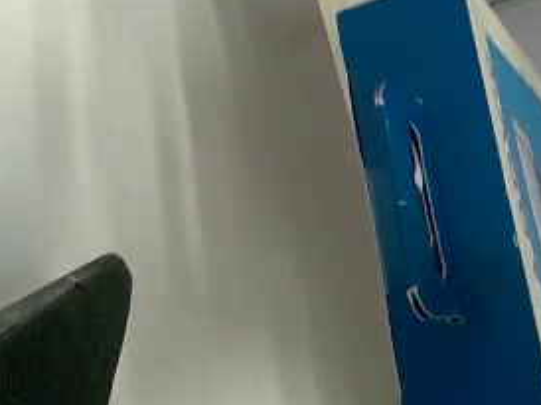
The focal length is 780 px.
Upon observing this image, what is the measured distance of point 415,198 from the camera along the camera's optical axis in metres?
0.169

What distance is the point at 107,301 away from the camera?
14.2cm

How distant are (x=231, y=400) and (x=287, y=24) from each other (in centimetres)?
17.2

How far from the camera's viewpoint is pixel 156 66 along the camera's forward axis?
243 mm

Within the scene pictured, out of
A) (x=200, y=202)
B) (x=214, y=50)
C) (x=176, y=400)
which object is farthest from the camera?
(x=214, y=50)

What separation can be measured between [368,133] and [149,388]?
0.283ft

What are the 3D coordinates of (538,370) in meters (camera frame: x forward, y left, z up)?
(0.158, -0.056, -0.035)

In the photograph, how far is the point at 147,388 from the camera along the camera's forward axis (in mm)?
203

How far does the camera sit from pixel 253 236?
26.7 centimetres

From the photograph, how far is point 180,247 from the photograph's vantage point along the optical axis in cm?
22.9

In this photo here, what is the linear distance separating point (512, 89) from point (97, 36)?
0.116 m

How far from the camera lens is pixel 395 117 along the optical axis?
172mm

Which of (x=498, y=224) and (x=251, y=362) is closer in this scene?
(x=498, y=224)

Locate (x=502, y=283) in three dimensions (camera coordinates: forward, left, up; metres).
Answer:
(0.164, -0.050, -0.018)

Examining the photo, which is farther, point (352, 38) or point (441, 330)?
point (352, 38)

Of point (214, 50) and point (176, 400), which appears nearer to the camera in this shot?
point (176, 400)

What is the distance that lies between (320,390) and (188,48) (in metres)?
0.128

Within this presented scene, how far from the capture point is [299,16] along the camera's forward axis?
1.150 ft

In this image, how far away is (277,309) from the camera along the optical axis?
0.878 feet

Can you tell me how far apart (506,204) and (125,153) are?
107mm

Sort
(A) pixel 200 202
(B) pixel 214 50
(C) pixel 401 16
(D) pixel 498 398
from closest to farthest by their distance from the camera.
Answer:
(D) pixel 498 398 < (C) pixel 401 16 < (A) pixel 200 202 < (B) pixel 214 50

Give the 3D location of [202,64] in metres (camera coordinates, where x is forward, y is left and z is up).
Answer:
(0.267, 0.023, 0.047)

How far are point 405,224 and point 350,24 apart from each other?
5.6 centimetres
